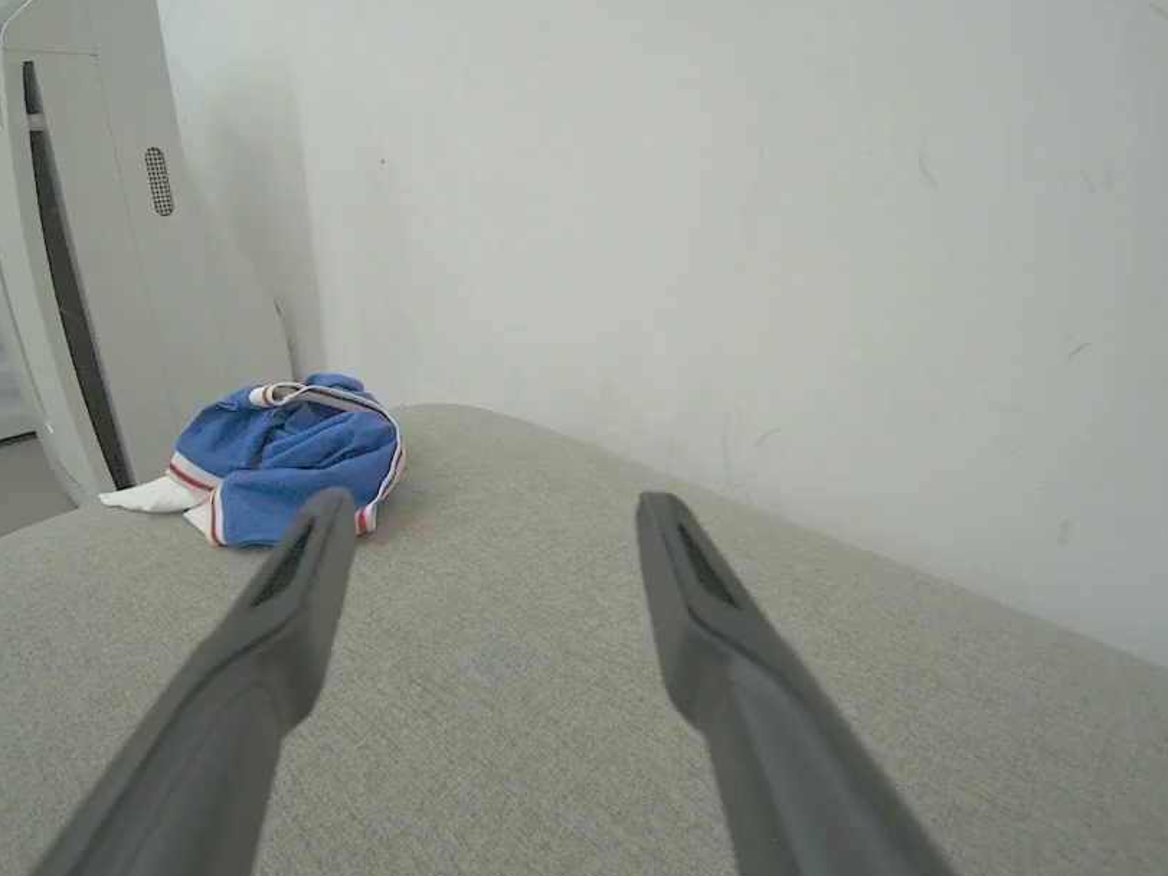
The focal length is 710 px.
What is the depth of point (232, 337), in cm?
109.0
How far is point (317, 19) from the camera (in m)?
0.94
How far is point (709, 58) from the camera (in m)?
0.58
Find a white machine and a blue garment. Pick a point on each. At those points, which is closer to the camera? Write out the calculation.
White machine: pixel (141, 332), depth ≈ 96.3 cm
Blue garment: pixel (295, 440), depth ≈ 45.0 cm
Comparison: 45.0 < 96.3
Closer: blue garment
